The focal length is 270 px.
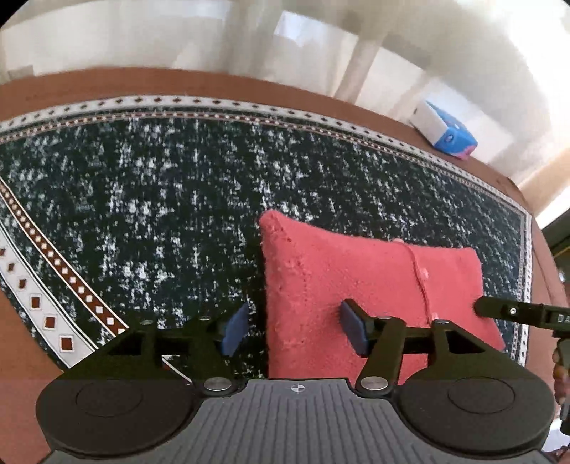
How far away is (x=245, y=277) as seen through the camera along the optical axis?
0.601ft

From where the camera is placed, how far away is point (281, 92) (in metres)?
0.34

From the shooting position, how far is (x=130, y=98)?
0.23m

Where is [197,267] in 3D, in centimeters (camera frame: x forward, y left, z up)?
(17.4, 6.7, -1.7)

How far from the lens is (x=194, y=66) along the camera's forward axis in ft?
1.03

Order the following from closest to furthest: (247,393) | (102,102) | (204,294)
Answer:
(247,393) < (204,294) < (102,102)

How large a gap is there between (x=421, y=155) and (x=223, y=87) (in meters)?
0.32

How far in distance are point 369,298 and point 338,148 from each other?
0.667 feet

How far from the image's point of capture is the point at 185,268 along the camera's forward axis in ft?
0.56

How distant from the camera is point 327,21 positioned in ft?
0.93

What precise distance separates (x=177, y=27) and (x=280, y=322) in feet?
1.28

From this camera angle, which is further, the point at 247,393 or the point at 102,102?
the point at 102,102

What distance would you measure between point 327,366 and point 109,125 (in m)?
0.28

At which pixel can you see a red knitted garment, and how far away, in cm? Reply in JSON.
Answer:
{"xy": [360, 285], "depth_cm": 16.6}

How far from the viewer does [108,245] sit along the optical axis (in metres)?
0.15

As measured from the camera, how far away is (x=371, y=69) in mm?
367

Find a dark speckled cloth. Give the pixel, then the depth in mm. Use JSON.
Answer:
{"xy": [171, 199], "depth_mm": 191}

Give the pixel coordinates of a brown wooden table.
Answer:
[21,361]

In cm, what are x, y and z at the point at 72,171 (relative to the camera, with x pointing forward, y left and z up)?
(16.6, 19.5, 6.2)

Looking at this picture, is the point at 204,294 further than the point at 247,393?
Yes
